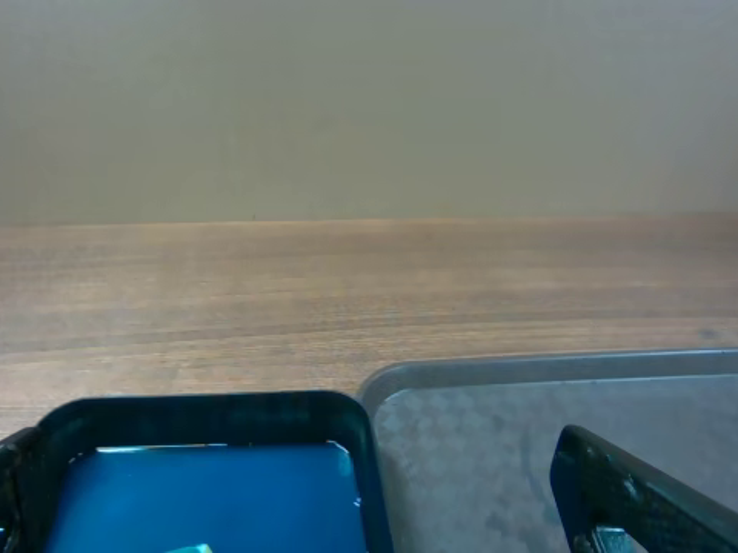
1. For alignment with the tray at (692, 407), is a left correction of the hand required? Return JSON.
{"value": false}
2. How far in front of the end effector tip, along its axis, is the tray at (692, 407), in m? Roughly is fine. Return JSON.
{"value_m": 0.19}
